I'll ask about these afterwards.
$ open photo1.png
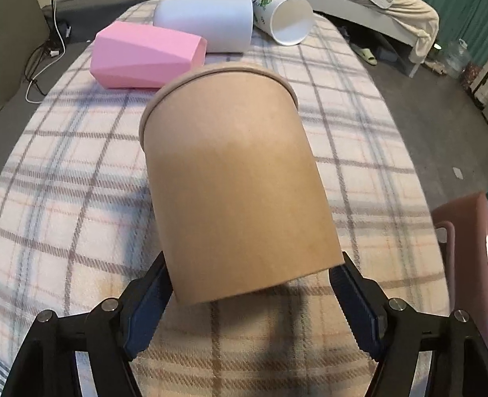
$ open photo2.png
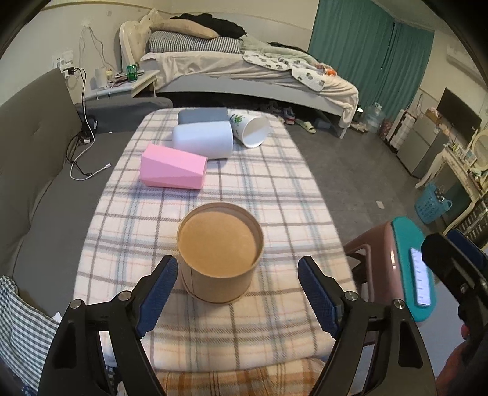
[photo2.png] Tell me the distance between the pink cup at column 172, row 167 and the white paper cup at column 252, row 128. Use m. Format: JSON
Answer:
{"value_m": 0.19}
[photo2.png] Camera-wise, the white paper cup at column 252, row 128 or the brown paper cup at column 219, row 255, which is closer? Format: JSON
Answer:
{"value": "brown paper cup"}
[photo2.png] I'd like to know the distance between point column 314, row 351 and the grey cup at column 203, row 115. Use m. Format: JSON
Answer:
{"value_m": 0.42}
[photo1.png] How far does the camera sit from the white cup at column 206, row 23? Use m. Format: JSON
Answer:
{"value_m": 0.20}
